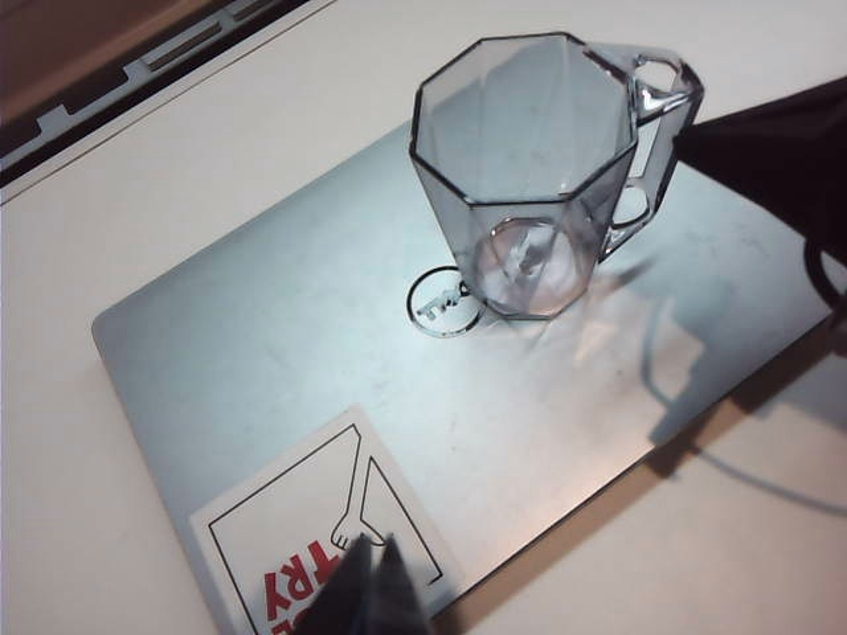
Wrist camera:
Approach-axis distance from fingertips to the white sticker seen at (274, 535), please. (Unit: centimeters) That'd be 11.8 cm.
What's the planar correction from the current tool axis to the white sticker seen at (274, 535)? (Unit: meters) The gripper should go 0.061 m to the left and 0.130 m down.
